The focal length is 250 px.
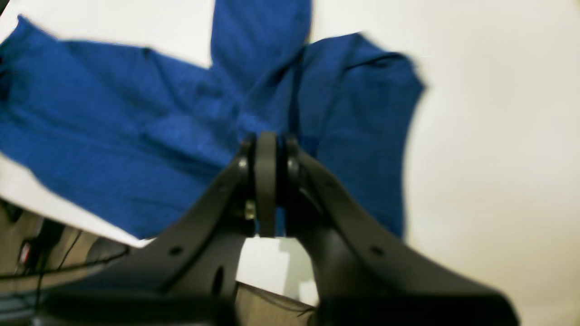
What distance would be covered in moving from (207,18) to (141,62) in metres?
0.097

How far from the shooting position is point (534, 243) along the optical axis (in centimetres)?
18.9

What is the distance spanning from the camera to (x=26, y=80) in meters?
0.330

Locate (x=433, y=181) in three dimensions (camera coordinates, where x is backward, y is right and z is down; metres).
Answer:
(-0.215, 0.125, 0.016)

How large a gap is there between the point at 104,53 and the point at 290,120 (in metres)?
0.267

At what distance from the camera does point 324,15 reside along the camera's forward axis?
0.264 metres

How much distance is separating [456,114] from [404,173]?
0.070 meters

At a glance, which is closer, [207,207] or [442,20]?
[207,207]

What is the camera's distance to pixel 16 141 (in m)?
0.317

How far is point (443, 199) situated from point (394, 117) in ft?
0.273

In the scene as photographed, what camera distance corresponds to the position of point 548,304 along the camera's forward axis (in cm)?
18.0

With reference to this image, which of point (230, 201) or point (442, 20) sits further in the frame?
point (442, 20)

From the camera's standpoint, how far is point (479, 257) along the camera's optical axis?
0.197 m

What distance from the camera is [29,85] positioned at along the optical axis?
32.7cm

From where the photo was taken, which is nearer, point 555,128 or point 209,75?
point 555,128

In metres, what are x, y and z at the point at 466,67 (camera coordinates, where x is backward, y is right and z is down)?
(-0.224, 0.161, -0.087)

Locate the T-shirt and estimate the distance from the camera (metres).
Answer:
(137, 136), 0.281 metres

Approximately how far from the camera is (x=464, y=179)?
0.210 meters
